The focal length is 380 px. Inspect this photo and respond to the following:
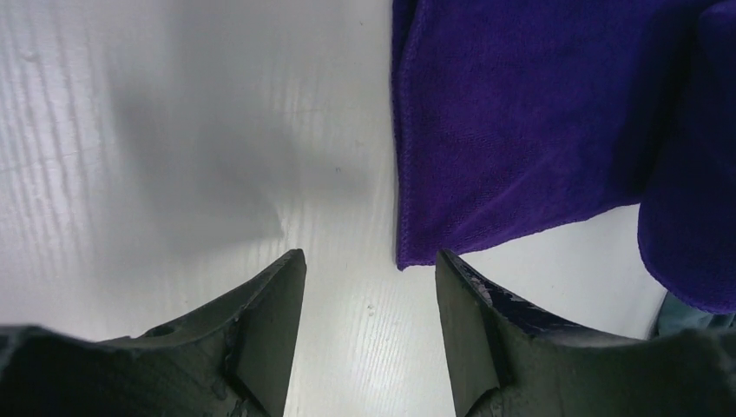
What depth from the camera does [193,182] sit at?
0.433ft

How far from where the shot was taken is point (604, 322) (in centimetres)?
36.7

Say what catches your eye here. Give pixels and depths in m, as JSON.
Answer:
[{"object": "purple towel", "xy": [521, 130], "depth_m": 0.198}]

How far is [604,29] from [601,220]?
0.472 ft

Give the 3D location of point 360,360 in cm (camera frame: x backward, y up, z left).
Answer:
(-21.2, -8.5, 0.8)

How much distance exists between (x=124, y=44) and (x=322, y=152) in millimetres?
72

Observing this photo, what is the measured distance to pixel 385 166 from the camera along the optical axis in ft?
0.555

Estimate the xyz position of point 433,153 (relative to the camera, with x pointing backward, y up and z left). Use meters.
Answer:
(-0.175, 0.026, -0.028)

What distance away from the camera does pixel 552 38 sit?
0.183 m

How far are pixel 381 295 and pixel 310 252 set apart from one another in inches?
2.09

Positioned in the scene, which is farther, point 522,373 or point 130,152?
point 130,152

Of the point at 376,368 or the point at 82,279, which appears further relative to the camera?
the point at 376,368

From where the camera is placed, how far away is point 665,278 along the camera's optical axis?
22.8 cm

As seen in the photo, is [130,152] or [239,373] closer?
[239,373]

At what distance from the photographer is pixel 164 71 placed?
115 millimetres

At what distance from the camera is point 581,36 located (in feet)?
0.635

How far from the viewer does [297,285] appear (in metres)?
0.131

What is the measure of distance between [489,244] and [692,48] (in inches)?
6.93
